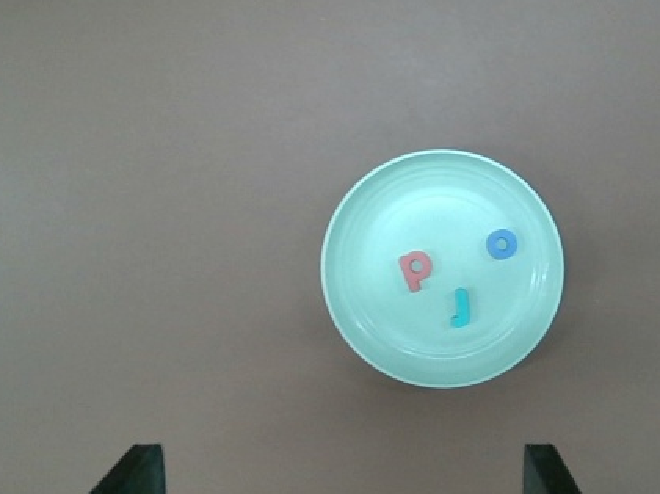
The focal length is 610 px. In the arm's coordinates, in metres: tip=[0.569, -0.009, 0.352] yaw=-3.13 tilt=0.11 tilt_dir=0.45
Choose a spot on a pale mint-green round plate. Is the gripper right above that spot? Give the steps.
Pale mint-green round plate: at (444, 256)
Where the gripper would land: (415, 244)
Error right in the image ≈ 0.024 m
Error up in the image ≈ -0.010 m
Image right, in the arm's axes = (cos(yaw), sin(yaw)) = (cos(-3.13), sin(-3.13)) = (-1.000, -0.012)
Image up, in the arm's axes = (-sin(yaw), cos(yaw)) = (0.012, -1.000)
Move = error right × image right + error up × image up = 0.024 × (-1.000, -0.012) + (-0.010) × (0.012, -1.000) = (-0.024, 0.010) m
New position = tip + move = (0.569, -0.009) + (-0.024, 0.010) = (0.545, 0.001) m
Distance to move = √((-0.024)² + 0.010²) = 0.026 m
Lined up (within 0.02 m)? 0.026 ≥ 0.02, so no
